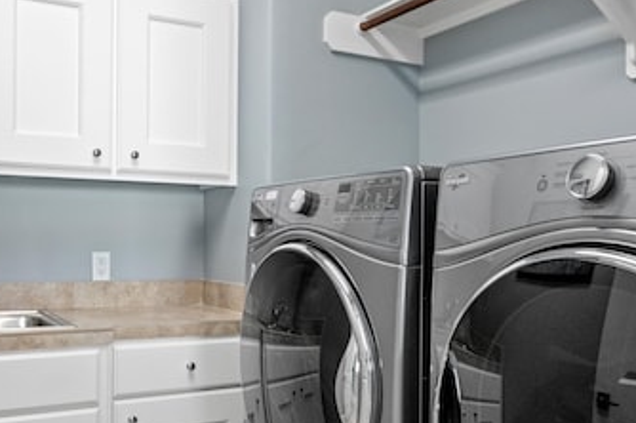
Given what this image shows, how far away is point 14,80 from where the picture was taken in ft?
7.45

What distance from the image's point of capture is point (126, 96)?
96.8 inches

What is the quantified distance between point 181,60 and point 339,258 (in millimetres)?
1395

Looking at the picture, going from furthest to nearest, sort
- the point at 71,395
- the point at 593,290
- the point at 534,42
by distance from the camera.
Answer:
the point at 534,42 > the point at 71,395 > the point at 593,290

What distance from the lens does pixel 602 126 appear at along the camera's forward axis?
2.11 metres

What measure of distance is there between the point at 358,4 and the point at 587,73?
0.93 metres

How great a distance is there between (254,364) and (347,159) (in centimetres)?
111

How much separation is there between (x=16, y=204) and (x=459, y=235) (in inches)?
76.2

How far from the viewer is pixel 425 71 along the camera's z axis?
111 inches

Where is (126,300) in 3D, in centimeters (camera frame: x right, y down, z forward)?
(-77, 35, 273)

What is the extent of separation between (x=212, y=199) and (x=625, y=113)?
5.12 feet

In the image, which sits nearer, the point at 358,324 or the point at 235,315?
the point at 358,324

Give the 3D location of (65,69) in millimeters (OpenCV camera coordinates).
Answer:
(-864, -483, 2356)

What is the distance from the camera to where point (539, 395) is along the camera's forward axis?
1035 mm

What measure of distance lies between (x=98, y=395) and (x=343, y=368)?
972mm

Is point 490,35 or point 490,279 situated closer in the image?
point 490,279

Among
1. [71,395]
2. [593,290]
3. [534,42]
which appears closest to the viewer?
[593,290]

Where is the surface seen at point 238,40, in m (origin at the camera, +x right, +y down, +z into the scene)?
(-0.31, -0.65, 2.68)

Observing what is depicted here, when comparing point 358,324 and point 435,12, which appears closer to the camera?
point 358,324

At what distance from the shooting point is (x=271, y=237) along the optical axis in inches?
68.2

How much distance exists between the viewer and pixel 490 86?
8.28 ft

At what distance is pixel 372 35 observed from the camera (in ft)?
8.81

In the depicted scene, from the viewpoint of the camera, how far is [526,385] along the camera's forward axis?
1057 mm
